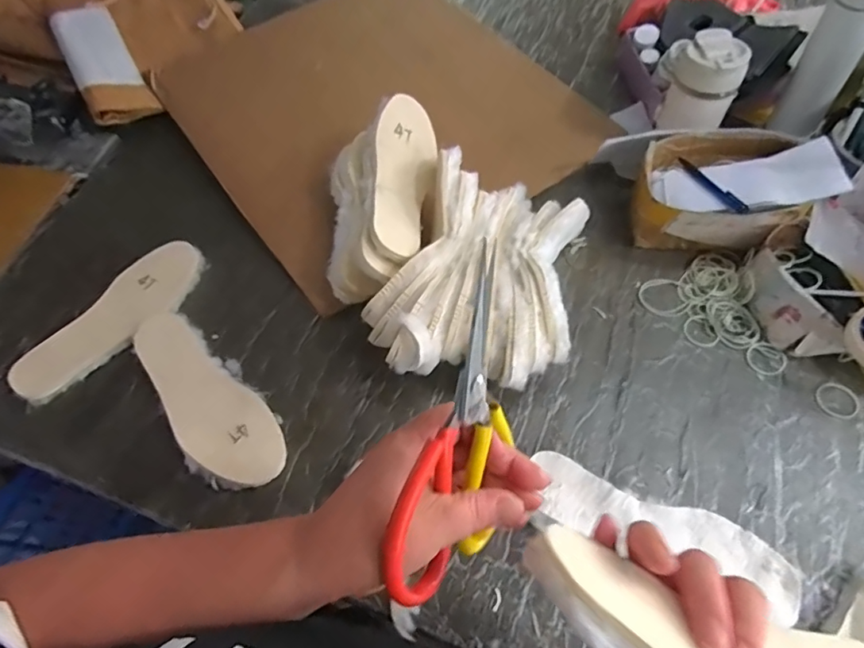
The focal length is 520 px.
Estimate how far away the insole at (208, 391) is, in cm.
60.7
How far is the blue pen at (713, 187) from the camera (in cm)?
65.3
